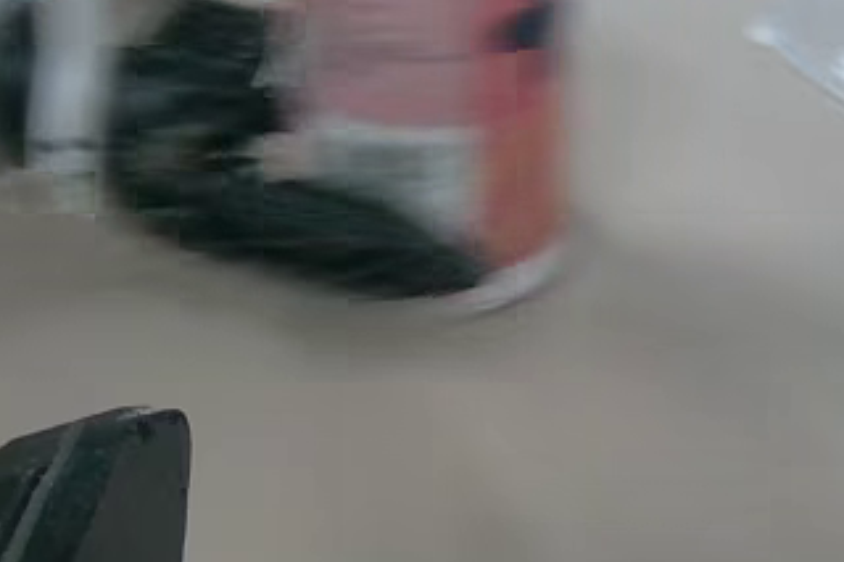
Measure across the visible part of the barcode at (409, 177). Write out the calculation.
Actual span ≈ 3.9 cm
Endpoints: (319, 171), (474, 183)
Span in pixels = √((474 − 319)² + (183 − 171)²) = 155 px
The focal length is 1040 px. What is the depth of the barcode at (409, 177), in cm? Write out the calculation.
Distance = focal length × actual span / span in pixels = 1040 × 3.9 / 155 = 26.2 cm
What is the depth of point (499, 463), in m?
0.22
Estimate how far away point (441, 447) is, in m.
0.22
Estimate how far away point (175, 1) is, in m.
0.26
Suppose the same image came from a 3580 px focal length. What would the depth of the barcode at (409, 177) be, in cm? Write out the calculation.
Distance = focal length × actual span / span in pixels = 3580 × 3.9 / 155 = 90.1 cm
